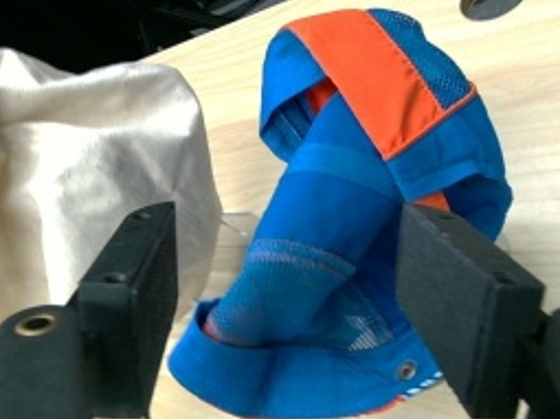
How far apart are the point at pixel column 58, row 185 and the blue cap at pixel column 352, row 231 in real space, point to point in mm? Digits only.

146

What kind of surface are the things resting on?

They are resting on a light-colored wooden surface.

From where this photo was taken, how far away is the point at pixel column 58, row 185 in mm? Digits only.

230

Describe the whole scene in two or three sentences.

A crumpled blue fabric item with orange panels and mesh, which looks like a cap, lies on a light wooden surface. To its left is a shiny cream-colored fabric item. Two dark gripper fingers reach in from the lower left and lower right.

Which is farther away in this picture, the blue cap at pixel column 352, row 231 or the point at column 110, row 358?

blue cap at pixel column 352, row 231

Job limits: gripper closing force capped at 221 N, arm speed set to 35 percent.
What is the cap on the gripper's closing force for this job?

221 N

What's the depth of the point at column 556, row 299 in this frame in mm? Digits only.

270

